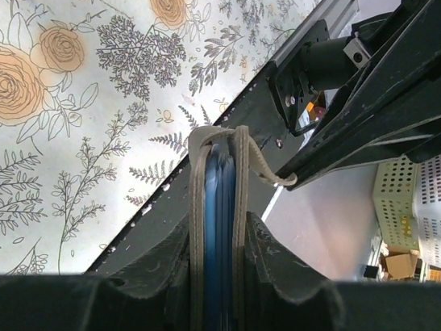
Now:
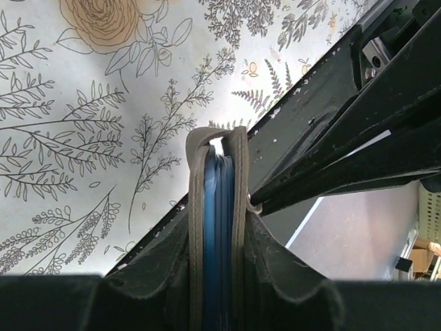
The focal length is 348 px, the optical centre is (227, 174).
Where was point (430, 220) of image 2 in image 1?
[389, 225]
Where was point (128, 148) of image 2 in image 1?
[49, 203]
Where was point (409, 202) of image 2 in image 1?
[363, 211]
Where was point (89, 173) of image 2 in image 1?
[11, 231]
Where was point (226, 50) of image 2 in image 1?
[136, 104]
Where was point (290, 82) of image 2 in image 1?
[209, 121]
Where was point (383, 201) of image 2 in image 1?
[335, 214]
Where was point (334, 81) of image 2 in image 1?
[256, 113]
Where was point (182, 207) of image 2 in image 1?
[113, 248]
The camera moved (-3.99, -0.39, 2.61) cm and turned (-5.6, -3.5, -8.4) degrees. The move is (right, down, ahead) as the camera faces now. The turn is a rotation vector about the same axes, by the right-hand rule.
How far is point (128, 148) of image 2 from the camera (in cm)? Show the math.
Same point in image 1: (49, 203)
Lens distortion: small
Without the rotation = (49, 203) rotated by (5.6, 3.5, 8.4) degrees = (75, 145)
Parallax in x = 75 - 128 = -53 px
Pixels from centre = 75 - 227 = -152 px
Depth = (focal length * move right - pixels from centre * move ahead) / parallax = (348 * (-3.99) - (-152) * 2.61) / (-53) = (-1388.52 - (-396.72)) / (-53) = -991.8 / (-53) = 18.7 cm
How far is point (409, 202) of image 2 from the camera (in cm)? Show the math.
Same point in image 1: (363, 211)
Lens distortion: small
Without the rotation = (363, 211) rotated by (5.6, 3.5, 8.4) degrees = (382, 199)
Parallax in x = 382 - 409 = -27 px
Pixels from centre = 382 - 227 = 155 px
Depth = (focal length * move right - pixels from centre * move ahead) / parallax = (348 * (-3.99) - 155 * 2.61) / (-27) = (-1388.52 - 404.55) / (-27) = -1793.07 / (-27) = 66.4 cm
